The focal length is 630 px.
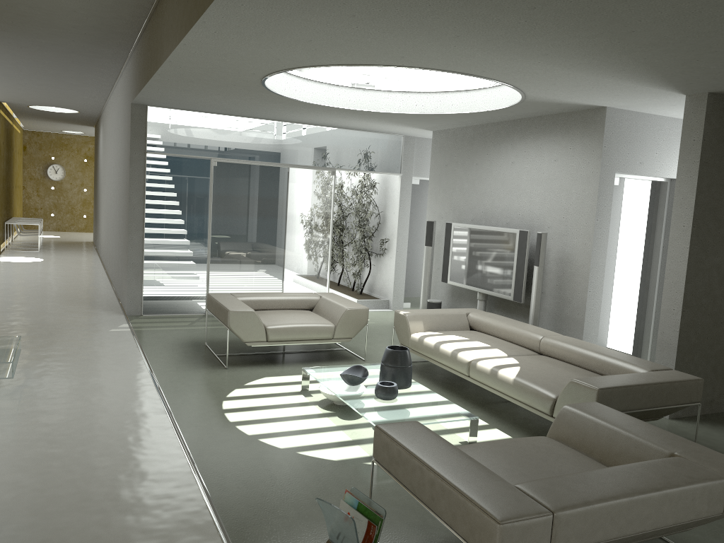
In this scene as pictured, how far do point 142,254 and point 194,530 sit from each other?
5.63m

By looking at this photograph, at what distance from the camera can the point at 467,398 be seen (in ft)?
18.1

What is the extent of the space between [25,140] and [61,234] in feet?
11.1

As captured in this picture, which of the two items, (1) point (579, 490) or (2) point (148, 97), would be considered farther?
(2) point (148, 97)

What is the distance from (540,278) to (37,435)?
4592 millimetres

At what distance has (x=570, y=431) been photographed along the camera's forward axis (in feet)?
11.4

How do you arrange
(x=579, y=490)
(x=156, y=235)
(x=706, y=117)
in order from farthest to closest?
(x=156, y=235)
(x=706, y=117)
(x=579, y=490)

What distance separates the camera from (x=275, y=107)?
24.4 feet

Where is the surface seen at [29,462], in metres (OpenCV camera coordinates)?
(-1.98, 1.13, 3.73)

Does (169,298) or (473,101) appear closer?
(473,101)

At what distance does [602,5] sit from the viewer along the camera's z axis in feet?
10.2

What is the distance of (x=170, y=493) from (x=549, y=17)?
3.30 m

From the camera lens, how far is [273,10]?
140 inches

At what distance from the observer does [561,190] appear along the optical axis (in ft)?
21.3

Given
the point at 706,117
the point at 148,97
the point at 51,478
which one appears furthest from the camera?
the point at 148,97

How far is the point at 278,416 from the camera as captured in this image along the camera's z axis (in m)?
4.77

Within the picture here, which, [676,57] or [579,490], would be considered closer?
[579,490]

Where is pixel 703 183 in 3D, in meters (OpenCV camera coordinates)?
(2.79, -0.72, 5.12)

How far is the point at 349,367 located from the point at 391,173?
4.87 m

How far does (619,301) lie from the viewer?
6572 millimetres

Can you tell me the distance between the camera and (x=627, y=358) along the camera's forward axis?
4867 millimetres

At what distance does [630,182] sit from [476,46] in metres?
3.16

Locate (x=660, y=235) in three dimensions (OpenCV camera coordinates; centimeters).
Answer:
(316, -38, 663)
